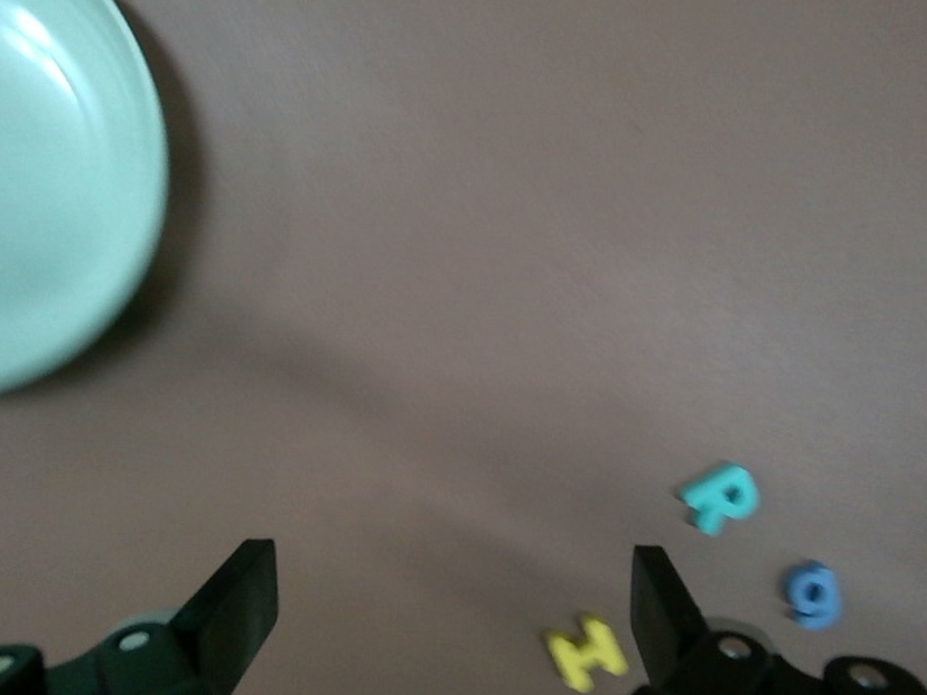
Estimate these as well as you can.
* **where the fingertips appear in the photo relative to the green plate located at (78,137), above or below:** below
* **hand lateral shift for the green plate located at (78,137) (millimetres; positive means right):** -165
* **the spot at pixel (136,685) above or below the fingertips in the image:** below
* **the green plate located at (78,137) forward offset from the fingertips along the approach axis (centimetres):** 10.1
